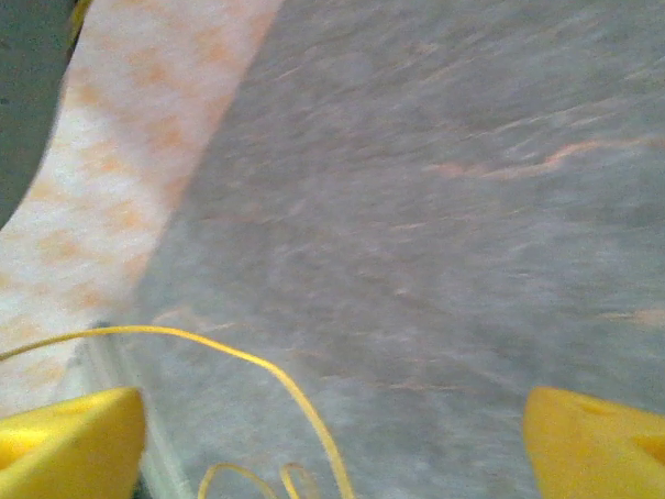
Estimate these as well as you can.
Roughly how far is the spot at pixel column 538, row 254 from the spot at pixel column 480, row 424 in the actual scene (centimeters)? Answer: I'd say 11.3 centimeters.
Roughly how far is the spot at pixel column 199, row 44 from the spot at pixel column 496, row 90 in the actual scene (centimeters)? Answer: I'd say 46.2 centimeters.
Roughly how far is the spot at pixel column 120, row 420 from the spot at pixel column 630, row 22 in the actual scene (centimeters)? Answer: I'd say 35.0 centimeters.
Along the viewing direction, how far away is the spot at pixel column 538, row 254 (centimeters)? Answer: 27.1 centimeters from the camera.
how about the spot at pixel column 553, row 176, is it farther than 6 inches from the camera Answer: yes
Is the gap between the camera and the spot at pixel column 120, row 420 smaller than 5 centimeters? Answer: no
